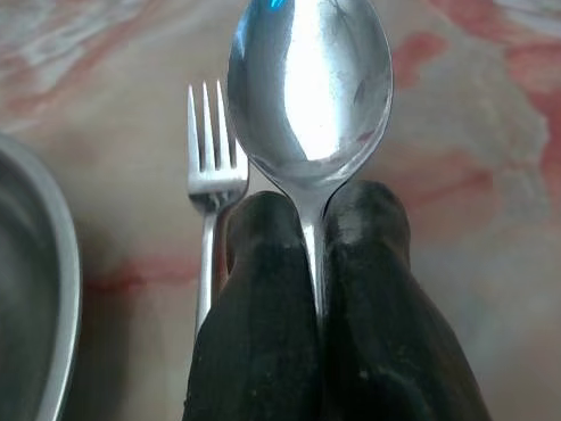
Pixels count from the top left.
Q1. Can you tell me which is farther away, pixel (x=248, y=223) or pixel (x=49, y=153)? Return JSON.
A1. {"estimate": "pixel (x=49, y=153)"}

Q2. More than 8 inches between the camera and pixel (x=527, y=380)? Return JSON.
A2. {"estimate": false}

Q3. Pick the farther one: pixel (x=308, y=203) or pixel (x=40, y=226). Return JSON.
A3. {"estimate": "pixel (x=40, y=226)"}

